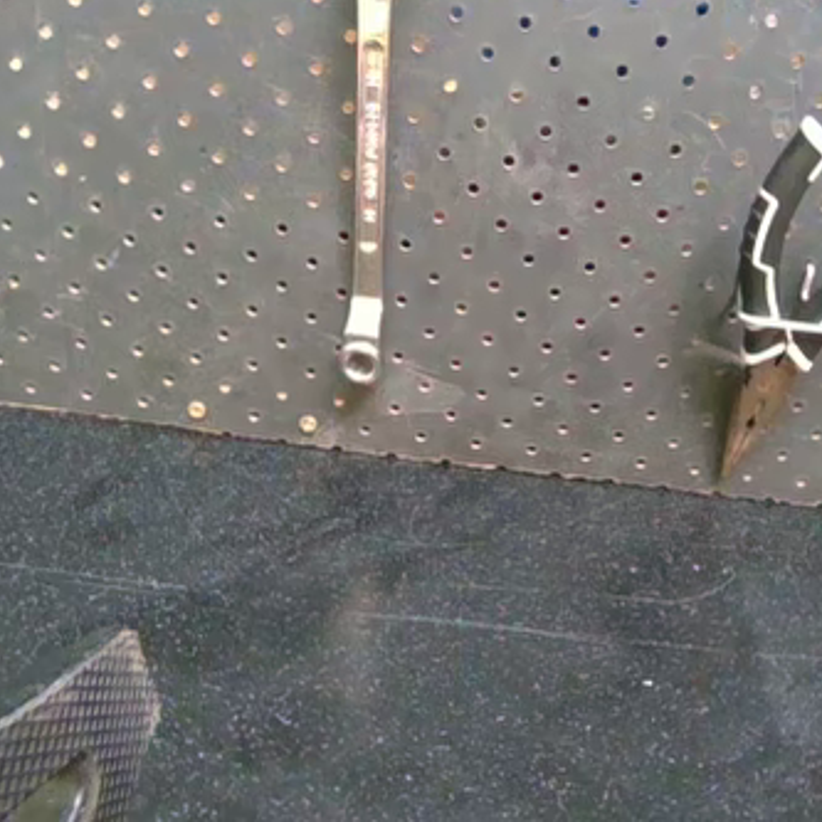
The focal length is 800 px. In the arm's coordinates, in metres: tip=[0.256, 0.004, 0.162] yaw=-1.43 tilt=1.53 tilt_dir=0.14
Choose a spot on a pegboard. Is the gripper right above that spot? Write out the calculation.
Pegboard: pixel (48, 122)
Where the gripper would land: below the image
Offset right in the image ~ -0.199 m
Offset up in the image ~ 0.259 m
Image right, in the arm's axes = (cos(yaw), sin(yaw)) = (cos(-1.43), sin(-1.43)) = (0.140, -0.990)
Image up, in the arm's axes = (-sin(yaw), cos(yaw)) = (0.990, 0.140)
Move = offset right * image right + offset up * image up = -0.199 * (0.140, -0.990) + 0.259 * (0.990, 0.140) = (0.229, 0.233) m
Target = tip + move = (0.256, 0.004) + (0.229, 0.233) = (0.485, 0.237) m
Length of the move = sqrt(0.229**2 + 0.233**2) = 0.327 m
Lined up (within 0.02 m)? 0.327 >= 0.02, so no
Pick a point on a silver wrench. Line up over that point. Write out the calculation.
Silver wrench: pixel (371, 6)
Where the gripper would land: below the image
Offset right in the image ~ -0.069 m
Offset up in the image ~ 0.250 m
Image right, in the arm's axes = (cos(yaw), sin(yaw)) = (cos(-1.43), sin(-1.43)) = (0.140, -0.990)
Image up, in the arm's axes = (-sin(yaw), cos(yaw)) = (0.990, 0.140)
Move = offset right * image right + offset up * image up = -0.069 * (0.140, -0.990) + 0.250 * (0.990, 0.140) = (0.238, 0.103) m
Target = tip + move = (0.256, 0.004) + (0.238, 0.103) = (0.494, 0.107) m
Length of the move = sqrt(0.238**2 + 0.103**2) = 0.259 m
Lined up before moving (within 0.02 m)? 0.259 >= 0.02, so no
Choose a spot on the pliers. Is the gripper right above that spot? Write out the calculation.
Pliers: pixel (788, 336)
Where the gripper would land: below the image
Offset right in the image ~ 0.108 m
Offset up in the image ~ 0.219 m
Image right, in the arm's axes = (cos(yaw), sin(yaw)) = (cos(-1.43), sin(-1.43)) = (0.140, -0.990)
Image up, in the arm's axes = (-sin(yaw), cos(yaw)) = (0.990, 0.140)
Move = offset right * image right + offset up * image up = 0.108 * (0.140, -0.990) + 0.219 * (0.990, 0.140) = (0.232, -0.076) m
Target = tip + move = (0.256, 0.004) + (0.232, -0.076) = (0.488, -0.072) m
Length of the move = sqrt(0.232**2 + (-0.076)**2) = 0.244 m
Lined up (within 0.02 m)? 0.244 >= 0.02, so no
